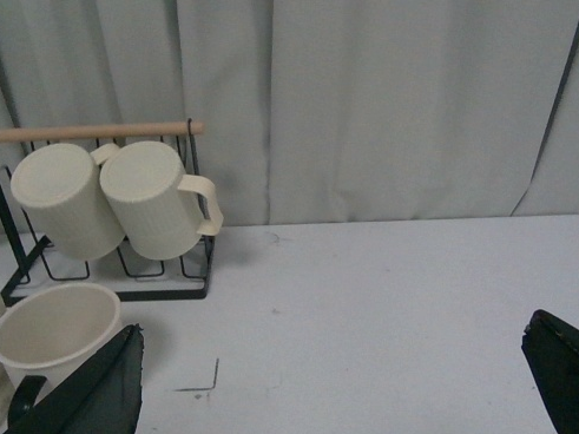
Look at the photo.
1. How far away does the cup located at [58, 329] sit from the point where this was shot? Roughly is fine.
40 centimeters, roughly.
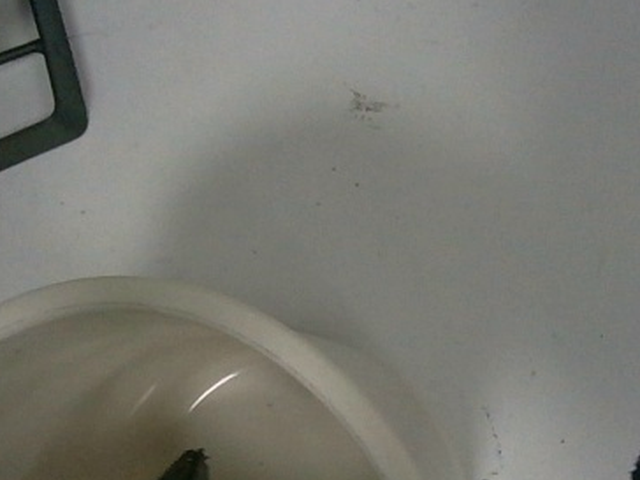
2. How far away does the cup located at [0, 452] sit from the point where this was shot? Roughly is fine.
12 centimeters, roughly.
